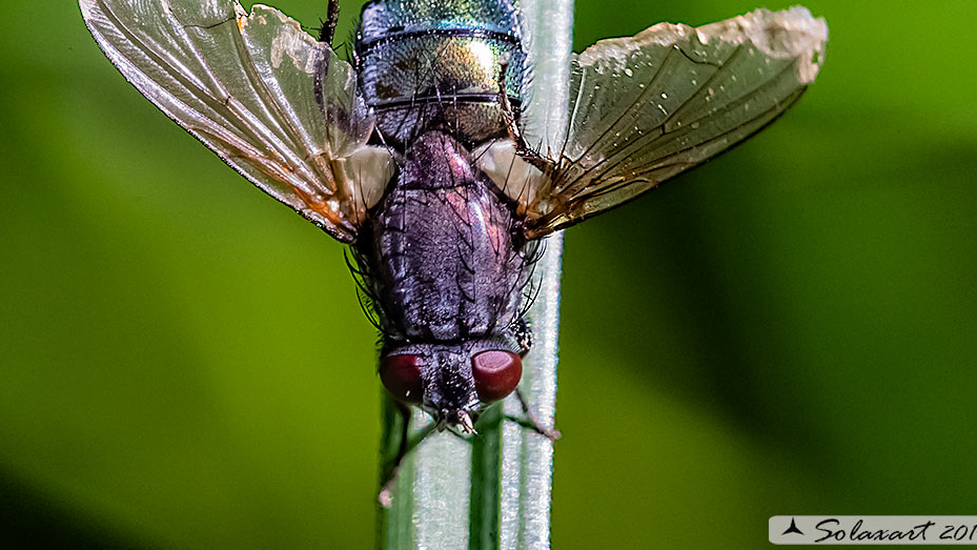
the fly at x=439, y=137 camera distance (cm) ... 3.3
